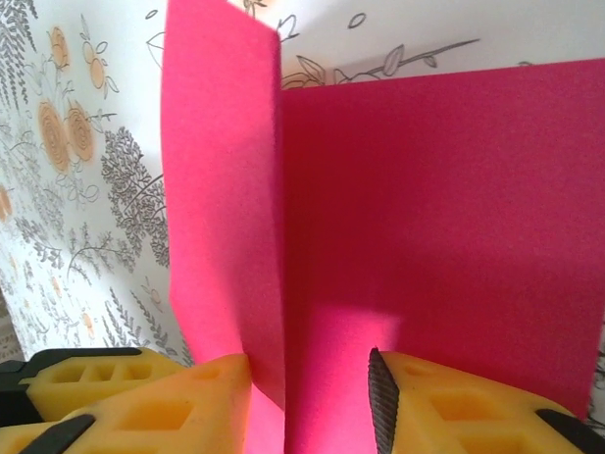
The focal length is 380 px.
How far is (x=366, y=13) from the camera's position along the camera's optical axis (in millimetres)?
78

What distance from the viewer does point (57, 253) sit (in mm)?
278

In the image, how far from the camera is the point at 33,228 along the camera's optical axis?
30.5cm

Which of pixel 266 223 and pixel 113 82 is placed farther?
pixel 113 82

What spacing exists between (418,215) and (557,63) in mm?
34

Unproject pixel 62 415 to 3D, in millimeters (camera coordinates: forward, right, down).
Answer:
(133, -83, 65)

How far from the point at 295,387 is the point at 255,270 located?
43 mm

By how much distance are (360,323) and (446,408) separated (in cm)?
2.8

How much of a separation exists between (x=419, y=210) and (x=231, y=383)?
0.050m

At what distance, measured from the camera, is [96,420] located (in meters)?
0.062

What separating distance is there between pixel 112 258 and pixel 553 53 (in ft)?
0.694

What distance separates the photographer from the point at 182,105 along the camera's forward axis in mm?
87

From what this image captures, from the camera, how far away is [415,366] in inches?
3.14

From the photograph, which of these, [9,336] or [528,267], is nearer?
[528,267]

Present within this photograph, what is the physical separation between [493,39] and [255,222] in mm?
58

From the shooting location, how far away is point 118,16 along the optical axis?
5.49 inches

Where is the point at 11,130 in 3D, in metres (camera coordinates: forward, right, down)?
(0.272, -0.208, -0.068)

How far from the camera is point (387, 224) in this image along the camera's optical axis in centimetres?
8.2

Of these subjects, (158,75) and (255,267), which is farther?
(158,75)

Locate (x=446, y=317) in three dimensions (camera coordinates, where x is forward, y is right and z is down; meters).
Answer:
(0.079, 0.030, 0.019)

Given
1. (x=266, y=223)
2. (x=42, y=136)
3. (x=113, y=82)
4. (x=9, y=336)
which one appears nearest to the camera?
(x=266, y=223)

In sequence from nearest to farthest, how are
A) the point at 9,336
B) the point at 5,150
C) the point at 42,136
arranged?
the point at 42,136 → the point at 5,150 → the point at 9,336

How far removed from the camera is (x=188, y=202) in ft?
0.319
